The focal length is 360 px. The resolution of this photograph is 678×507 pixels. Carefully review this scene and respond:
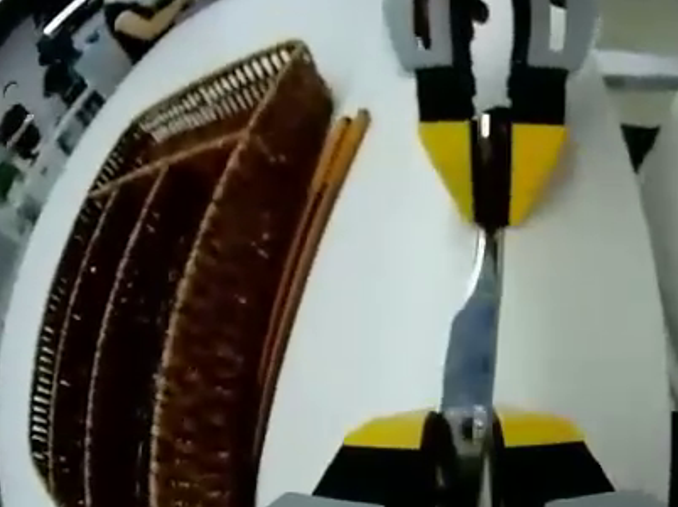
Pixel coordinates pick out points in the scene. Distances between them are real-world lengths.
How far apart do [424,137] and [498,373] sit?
9.5 cm

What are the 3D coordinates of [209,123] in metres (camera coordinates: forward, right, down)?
(0.303, -0.127, -0.117)

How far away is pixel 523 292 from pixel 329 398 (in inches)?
3.58

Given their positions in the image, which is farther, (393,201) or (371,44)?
(371,44)

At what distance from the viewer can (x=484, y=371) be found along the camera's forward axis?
0.387 ft

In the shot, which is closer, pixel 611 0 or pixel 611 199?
pixel 611 199

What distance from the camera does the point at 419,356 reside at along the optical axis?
0.436ft

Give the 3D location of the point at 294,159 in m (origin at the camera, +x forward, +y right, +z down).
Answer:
(0.201, -0.028, -0.053)

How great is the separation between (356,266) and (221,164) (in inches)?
4.17

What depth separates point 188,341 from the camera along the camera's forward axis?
0.136 m

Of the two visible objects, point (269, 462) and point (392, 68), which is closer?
point (269, 462)

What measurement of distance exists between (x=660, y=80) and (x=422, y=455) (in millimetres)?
436

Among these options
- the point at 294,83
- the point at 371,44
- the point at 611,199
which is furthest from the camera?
the point at 371,44

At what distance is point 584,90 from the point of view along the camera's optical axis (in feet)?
0.520

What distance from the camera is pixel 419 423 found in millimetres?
91

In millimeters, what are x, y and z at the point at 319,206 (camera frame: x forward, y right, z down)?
(190, -11, -25)

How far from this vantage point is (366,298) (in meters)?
0.155

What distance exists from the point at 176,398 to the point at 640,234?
20.6 centimetres

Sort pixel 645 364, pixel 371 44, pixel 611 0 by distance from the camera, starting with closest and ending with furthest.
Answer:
pixel 645 364 → pixel 371 44 → pixel 611 0

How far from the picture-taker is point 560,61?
9.7 cm

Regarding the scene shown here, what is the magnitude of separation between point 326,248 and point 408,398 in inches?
3.29

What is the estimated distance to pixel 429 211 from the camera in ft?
0.533

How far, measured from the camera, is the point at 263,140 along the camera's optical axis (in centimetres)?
18.0
